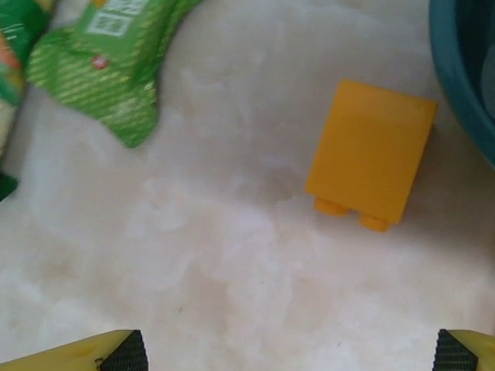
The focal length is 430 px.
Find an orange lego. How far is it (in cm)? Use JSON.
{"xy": [370, 151], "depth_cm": 13.2}
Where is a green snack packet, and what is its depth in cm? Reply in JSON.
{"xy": [121, 33], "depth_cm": 17.3}
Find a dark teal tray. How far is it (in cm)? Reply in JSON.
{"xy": [456, 45], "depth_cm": 9.3}
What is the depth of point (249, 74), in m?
0.178
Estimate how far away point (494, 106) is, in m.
0.149
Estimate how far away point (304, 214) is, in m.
0.169
